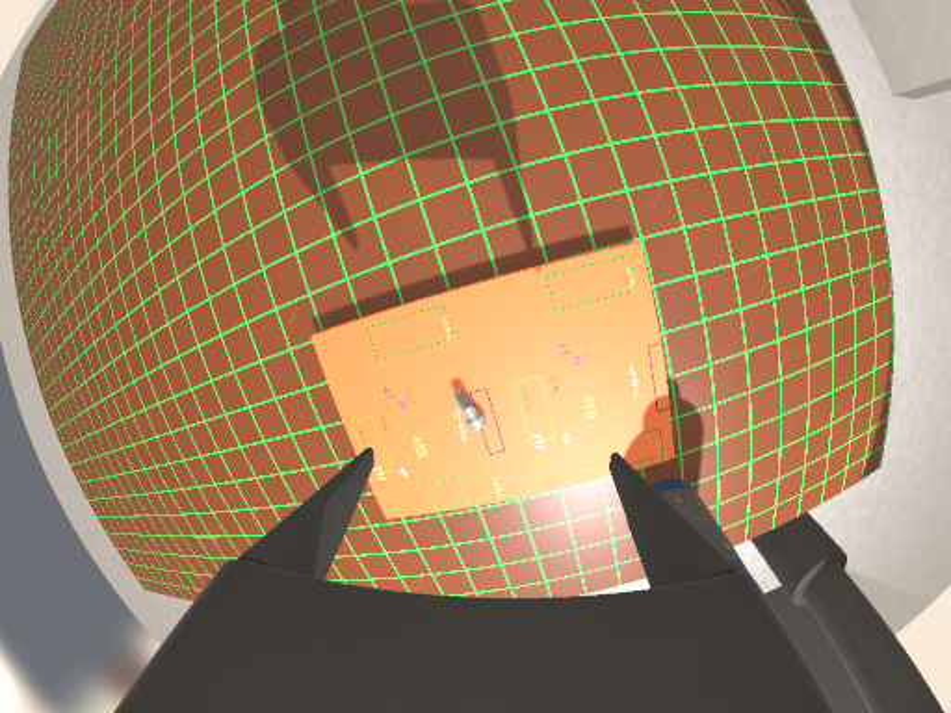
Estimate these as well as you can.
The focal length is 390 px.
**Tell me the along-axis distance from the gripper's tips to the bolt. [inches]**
3.8 inches

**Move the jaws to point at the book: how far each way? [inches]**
0.7 inches right, then 0.4 inches up

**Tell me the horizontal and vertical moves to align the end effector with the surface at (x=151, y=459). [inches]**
16.0 inches left, then 5.0 inches down

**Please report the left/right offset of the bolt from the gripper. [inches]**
0.6 inches left

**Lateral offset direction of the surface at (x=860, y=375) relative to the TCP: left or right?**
right

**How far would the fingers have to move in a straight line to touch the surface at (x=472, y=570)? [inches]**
9.0 inches

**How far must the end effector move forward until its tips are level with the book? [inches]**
4.1 inches

